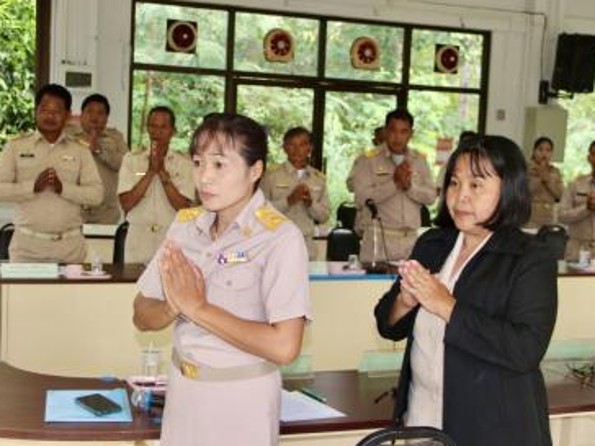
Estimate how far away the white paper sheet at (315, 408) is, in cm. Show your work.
Opposite edges: (280, 411), (345, 415)
True size: about 17.3 cm
Size in pixels = sqrt((345 - 280)^2 + (415 - 411)^2) = 65 px
Focal length: about 960 px
Distance = focal length * true size / size in pixels = 960 * 17.3 / 65 = 255.5 cm
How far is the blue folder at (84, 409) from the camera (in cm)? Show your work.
Opposite edges: (44, 405), (130, 405)
True size: about 21.1 cm
Size in pixels = 130 - 44 = 86 px
Distance = focal length * true size / size in pixels = 960 * 21.1 / 86 = 235.5 cm
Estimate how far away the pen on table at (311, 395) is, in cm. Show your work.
Opposite edges: (302, 388), (326, 402)
True size: about 8.0 cm
Size in pixels = sqrt((326 - 302)^2 + (402 - 388)^2) = 28 px
Distance = focal length * true size / size in pixels = 960 * 8.0 / 28 = 274.3 cm
